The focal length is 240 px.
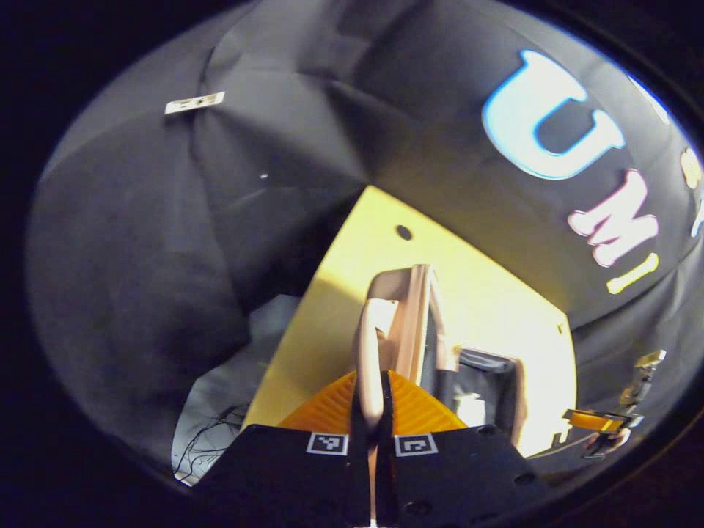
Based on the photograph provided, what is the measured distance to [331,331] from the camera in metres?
0.365

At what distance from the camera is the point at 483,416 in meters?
0.325

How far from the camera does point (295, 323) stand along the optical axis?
35.0 cm

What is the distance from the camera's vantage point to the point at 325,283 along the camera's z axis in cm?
41.5

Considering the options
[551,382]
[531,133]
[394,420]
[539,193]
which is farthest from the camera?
[551,382]

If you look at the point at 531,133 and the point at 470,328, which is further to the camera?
the point at 470,328

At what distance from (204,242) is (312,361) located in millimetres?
378

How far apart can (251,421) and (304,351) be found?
15.4 cm

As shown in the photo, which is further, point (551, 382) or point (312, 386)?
point (551, 382)

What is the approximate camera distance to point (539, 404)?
377mm

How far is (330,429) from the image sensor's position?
7.0cm

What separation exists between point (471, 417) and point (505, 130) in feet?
1.903

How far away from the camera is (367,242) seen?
50.0 cm

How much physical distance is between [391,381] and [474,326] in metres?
0.447

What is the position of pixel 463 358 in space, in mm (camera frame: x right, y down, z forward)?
(205, 202, 368)

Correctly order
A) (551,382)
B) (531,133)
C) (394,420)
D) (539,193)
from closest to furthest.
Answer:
(394,420), (531,133), (539,193), (551,382)

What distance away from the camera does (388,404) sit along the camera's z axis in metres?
0.091

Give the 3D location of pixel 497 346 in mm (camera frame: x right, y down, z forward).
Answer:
(348, 228, 456)

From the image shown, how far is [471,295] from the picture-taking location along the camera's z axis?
52.0 cm

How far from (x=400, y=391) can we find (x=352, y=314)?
0.295m

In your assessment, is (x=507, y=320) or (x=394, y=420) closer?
(x=394, y=420)

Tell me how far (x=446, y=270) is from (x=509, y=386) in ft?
1.159

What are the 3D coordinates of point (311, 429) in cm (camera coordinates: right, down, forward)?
(-1.8, 7.3, 7.0)
